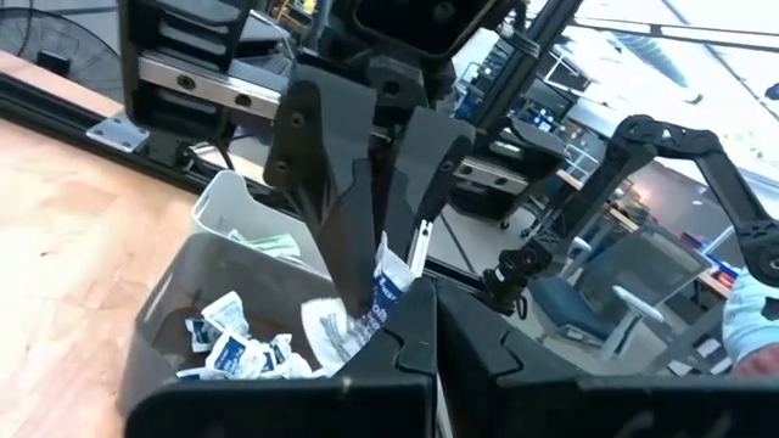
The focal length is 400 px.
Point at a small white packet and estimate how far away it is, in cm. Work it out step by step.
Position in the image: (223, 312)
Edges: (217, 299), (235, 332)
Apparent size = sqrt((235 - 217)^2 + (332 - 299)^2) = 38 px
Actual size ≈ 3.2 cm
Depth = focal length * actual size / apparent size = 400 * 3.2 / 38 = 33.7 cm
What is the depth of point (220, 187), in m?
0.433
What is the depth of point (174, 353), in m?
0.320
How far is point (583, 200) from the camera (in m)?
0.684
